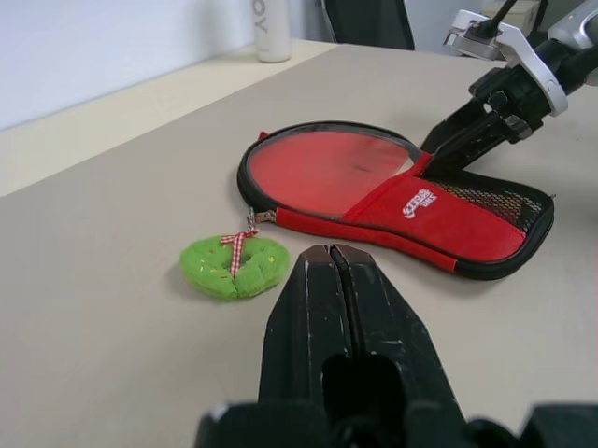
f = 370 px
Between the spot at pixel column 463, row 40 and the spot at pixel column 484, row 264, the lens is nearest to the spot at pixel column 484, row 264.
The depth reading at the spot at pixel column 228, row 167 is 14.5 inches.
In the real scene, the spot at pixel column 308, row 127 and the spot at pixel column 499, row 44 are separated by 7.8 inches, point to point.
